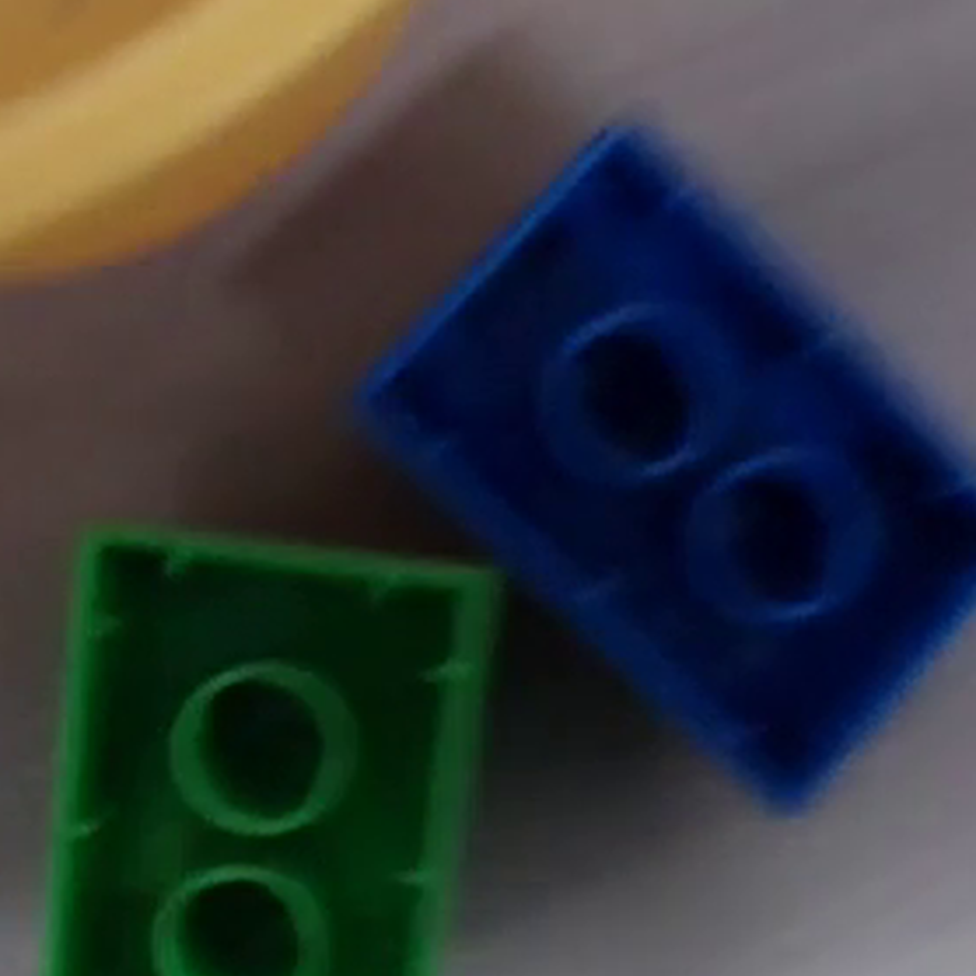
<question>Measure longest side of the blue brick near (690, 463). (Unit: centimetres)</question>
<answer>Approx. 4.7 cm</answer>
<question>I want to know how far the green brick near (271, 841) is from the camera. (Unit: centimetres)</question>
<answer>Approx. 11.6 cm</answer>
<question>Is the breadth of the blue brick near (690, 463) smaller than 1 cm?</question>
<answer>No</answer>
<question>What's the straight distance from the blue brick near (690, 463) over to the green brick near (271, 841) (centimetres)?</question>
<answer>Approx. 4.4 cm</answer>
